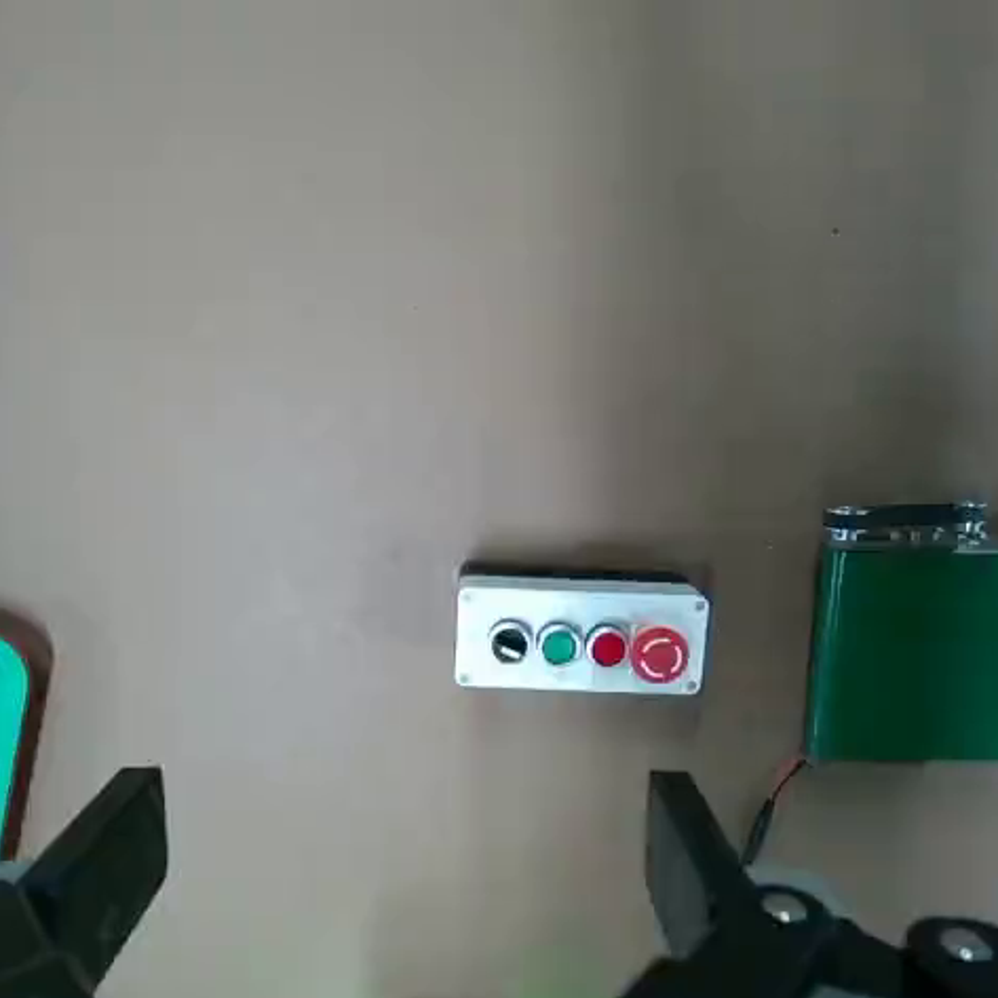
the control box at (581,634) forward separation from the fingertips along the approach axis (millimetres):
394
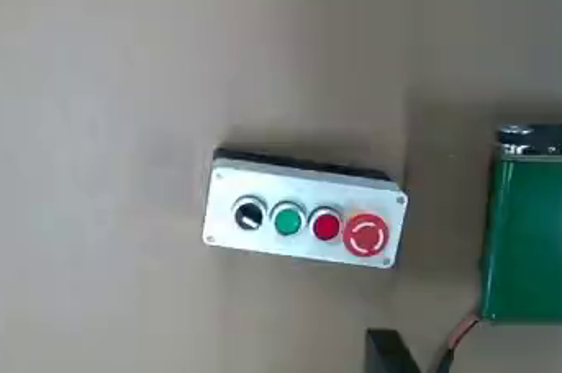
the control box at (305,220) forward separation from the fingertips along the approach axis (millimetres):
388
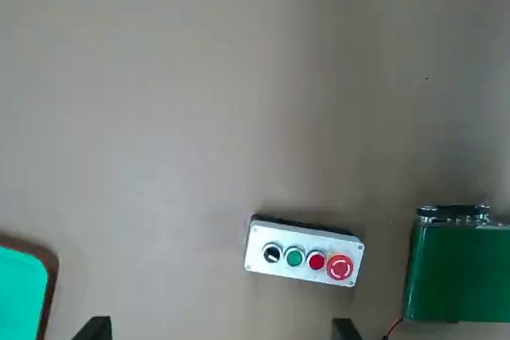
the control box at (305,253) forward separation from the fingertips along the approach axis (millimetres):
393
